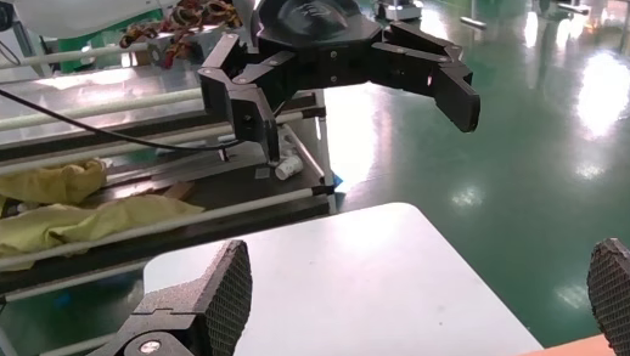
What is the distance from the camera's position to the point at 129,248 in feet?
5.012

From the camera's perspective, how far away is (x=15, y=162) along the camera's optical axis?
1.347m

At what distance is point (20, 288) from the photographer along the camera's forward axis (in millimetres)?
1447

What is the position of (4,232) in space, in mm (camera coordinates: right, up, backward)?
(-777, -143, -1433)

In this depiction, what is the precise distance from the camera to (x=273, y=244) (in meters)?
0.864

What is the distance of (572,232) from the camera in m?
2.101

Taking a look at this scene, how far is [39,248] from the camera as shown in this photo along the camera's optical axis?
1.441 metres

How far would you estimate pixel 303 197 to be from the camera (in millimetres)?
1661

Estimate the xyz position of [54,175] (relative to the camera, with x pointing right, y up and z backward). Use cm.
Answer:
(-74.7, 0.1, -164.5)

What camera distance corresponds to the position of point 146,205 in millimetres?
1525

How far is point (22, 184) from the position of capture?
1.605 m
